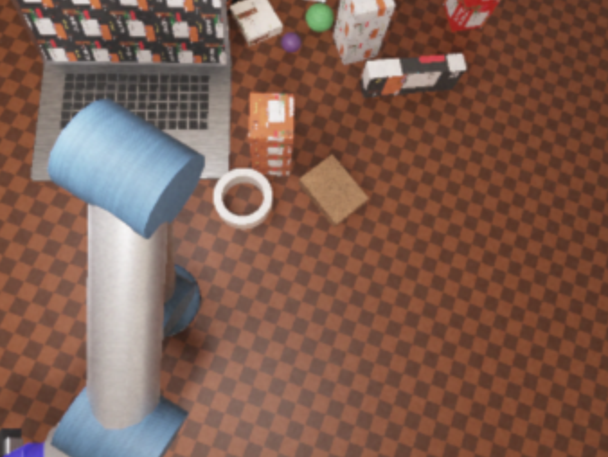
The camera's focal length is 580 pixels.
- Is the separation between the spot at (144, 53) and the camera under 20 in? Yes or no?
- No.
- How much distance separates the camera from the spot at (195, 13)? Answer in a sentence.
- The spot at (195, 13) sits 39.2 in from the camera.
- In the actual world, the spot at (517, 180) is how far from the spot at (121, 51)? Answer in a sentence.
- A straight line from the spot at (517, 180) to the spot at (121, 51) would be 31.6 in long.
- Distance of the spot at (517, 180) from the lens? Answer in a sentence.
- The range from the camera to the spot at (517, 180) is 44.4 in.
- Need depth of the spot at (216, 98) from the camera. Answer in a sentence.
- Along the camera's viewing axis, the spot at (216, 98) is 43.8 in out.
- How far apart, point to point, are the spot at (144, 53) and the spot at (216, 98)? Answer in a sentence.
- A string stretched from the spot at (144, 53) to the spot at (216, 98) would measure 6.1 in.
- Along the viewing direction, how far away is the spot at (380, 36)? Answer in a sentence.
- In this image, the depth of the spot at (380, 36) is roughly 42.3 in.
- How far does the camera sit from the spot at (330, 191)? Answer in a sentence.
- The distance between the camera and the spot at (330, 191) comes out to 41.8 in.
